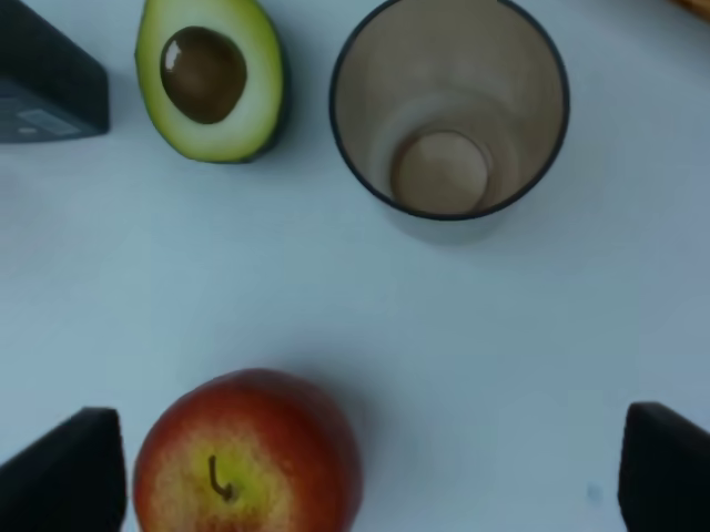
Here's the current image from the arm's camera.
Input: From where the camera sits, does the point at 634,456 lie nearer than the red apple near 251,454?
Output: yes
Input: From where the camera sits, does the point at 651,198 lie nearer than the point at 232,444?
Output: no
Input: What depth would a depth sensor at the camera report for the point at 513,355? (in millimeters)
Output: 291
Input: the camera and the point at 285,38 less than 530 mm apart?
Output: yes
